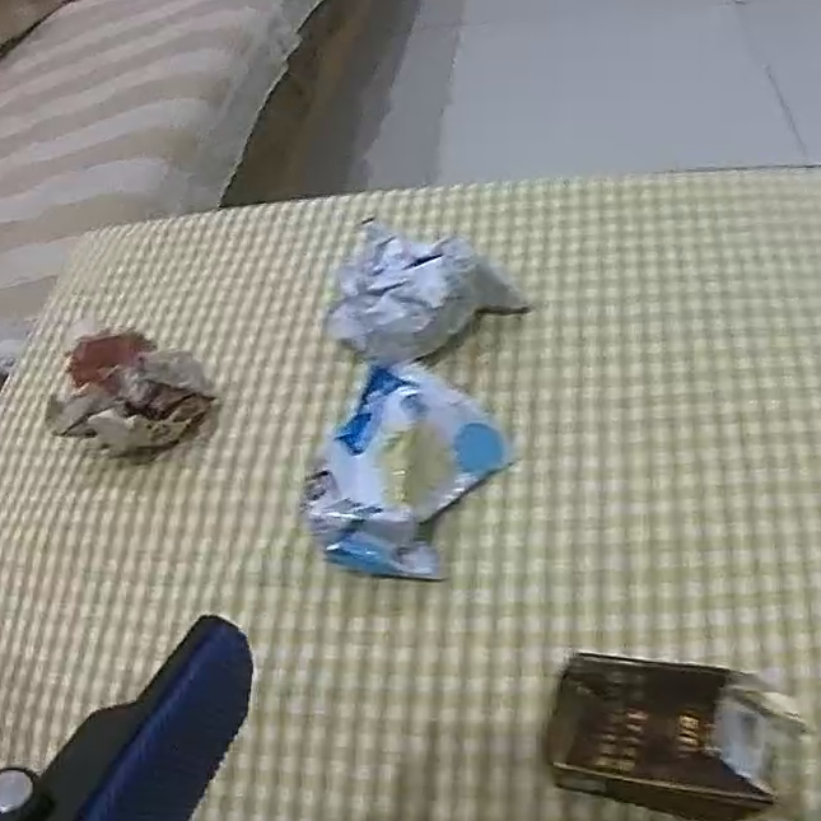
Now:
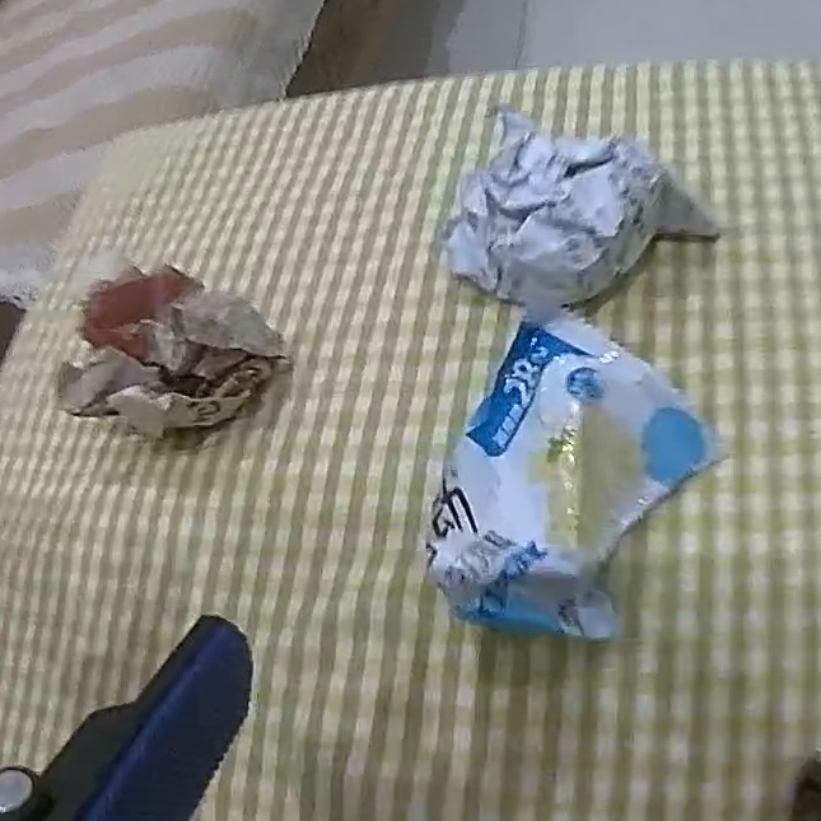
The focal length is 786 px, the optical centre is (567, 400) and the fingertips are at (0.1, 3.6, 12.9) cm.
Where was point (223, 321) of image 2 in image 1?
[174, 367]
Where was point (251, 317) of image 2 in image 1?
[194, 366]
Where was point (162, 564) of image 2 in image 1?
[121, 545]
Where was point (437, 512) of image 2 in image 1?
[312, 484]
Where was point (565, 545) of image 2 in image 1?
[395, 504]
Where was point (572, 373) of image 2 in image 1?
[405, 397]
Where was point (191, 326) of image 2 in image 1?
[151, 369]
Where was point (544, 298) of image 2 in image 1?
[395, 352]
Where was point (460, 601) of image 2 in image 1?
[326, 546]
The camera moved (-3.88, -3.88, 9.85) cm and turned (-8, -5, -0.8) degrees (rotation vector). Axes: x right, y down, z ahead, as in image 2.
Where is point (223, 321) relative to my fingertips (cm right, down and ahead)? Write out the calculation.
Match in image 1: (174, 367)
Lens distortion: large, but it mostly cancels out here
Corrected for the turn = (174, 367) rotated by (8, 5, 0.8) degrees = (252, 254)
Parallax in y = 254 - 321 = -67 px
Pixels from centre = 254 - 400 = -146 px
Depth = (focal length × move down - pixels from centre × move ahead) / parallax = (786 × (-3.88) - (-146) × 9.85) / (-67) = (-3049.68 - (-1438.1)) / (-67) = -1611.58 / (-67) = 24.1 cm
Right of the camera ≈ -11.3 cm
Down from the camera ≈ -2.6 cm
Offset = (right, down, depth) - fingertips = (-11.3, -2.6, 24.1) - (0.1, 3.6, 12.9) = (-11.4, -6.2, 11.2) cm
Would closing now pinch that exact spot? no
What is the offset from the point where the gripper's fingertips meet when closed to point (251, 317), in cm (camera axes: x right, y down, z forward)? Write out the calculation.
Match in image 1: (194, 366)
Lens distortion: large, but it mostly cancels out here
Corrected for the turn = (194, 366) rotated by (8, 5, 0.8) degrees = (271, 253)
Parallax in y = 253 - 317 = -64 px
Pixels from centre = 253 - 400 = -147 px
Depth = (focal length × move down - pixels from centre × move ahead) / parallax = (786 × (-3.88) - (-147) × 9.85) / (-64) = (-3049.68 - (-1447.95)) / (-64) = -1601.73 / (-64) = 25.0 cm
Right of the camera ≈ -10.7 cm
Down from the camera ≈ -2.8 cm
Offset = (right, down, depth) - fingertips = (-10.7, -2.8, 25.0) - (0.1, 3.6, 12.9) = (-10.8, -6.4, 12.1) cm
Would closing now pinch that exact spot? no
